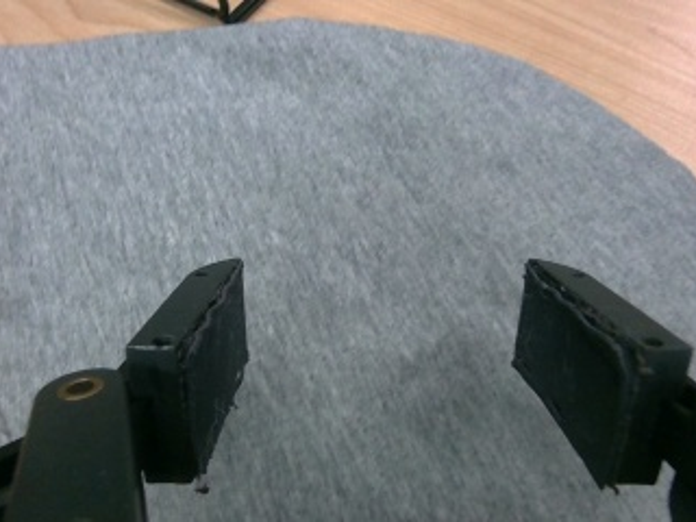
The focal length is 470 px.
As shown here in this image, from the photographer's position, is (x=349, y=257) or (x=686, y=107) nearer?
(x=349, y=257)

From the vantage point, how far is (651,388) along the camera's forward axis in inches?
2.55

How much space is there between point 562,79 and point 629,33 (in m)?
0.04

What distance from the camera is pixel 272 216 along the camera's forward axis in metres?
0.13

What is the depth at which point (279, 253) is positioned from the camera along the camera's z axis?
12.8cm

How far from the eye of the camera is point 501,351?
121 millimetres

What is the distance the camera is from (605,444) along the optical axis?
2.79 inches

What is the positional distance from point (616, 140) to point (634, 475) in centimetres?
11.7

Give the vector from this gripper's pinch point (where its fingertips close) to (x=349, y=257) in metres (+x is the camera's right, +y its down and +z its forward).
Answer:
(-0.007, -0.007, 0.017)

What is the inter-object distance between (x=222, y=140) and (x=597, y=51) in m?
0.14

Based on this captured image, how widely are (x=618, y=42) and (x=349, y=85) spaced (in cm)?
11.1

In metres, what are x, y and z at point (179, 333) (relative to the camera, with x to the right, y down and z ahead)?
(-0.024, 0.010, 0.066)

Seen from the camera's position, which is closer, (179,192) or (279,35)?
(179,192)

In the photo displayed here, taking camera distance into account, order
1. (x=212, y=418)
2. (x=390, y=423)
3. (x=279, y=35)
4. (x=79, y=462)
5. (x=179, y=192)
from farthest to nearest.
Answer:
(x=279, y=35) > (x=179, y=192) > (x=390, y=423) > (x=212, y=418) > (x=79, y=462)

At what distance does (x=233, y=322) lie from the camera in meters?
0.09

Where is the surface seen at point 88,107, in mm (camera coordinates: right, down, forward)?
(-79, -47, 143)

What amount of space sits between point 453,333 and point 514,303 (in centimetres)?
1.9

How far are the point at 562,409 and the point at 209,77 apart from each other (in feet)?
0.45

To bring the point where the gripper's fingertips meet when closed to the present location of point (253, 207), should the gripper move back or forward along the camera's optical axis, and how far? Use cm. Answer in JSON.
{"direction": "forward", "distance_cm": 2.1}

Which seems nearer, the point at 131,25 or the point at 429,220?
the point at 429,220

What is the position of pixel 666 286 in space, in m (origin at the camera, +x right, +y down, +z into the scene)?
(0.087, 0.007, 0.130)

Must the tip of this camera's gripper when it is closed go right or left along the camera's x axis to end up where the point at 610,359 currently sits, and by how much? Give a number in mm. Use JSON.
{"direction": "right", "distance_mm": 31}

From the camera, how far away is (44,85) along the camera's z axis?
143 millimetres

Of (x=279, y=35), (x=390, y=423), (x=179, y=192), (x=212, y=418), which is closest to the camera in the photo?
(x=212, y=418)

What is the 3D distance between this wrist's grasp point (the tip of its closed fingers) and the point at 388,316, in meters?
0.01

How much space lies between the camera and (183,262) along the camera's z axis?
12.5cm

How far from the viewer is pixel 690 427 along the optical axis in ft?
0.21
